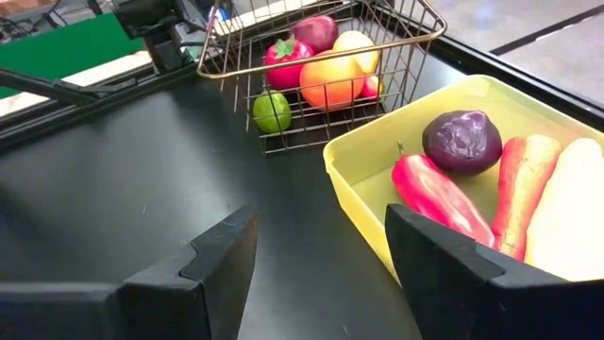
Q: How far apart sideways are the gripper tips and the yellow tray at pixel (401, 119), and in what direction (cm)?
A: Right: 8.3 cm
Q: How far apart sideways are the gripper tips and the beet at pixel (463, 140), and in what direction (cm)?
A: Right: 13.0 cm
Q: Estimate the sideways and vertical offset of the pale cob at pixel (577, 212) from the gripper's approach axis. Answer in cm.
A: Right: 18.0 cm and down: 4.8 cm
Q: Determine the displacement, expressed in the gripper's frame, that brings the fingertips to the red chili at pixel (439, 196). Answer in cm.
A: Right: 10.4 cm, down: 5.6 cm and forward: 13.4 cm
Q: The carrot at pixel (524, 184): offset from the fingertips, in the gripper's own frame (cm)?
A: Right: 16.8 cm, down: 4.3 cm and forward: 12.8 cm
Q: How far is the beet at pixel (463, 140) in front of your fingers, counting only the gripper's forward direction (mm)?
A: 161 mm
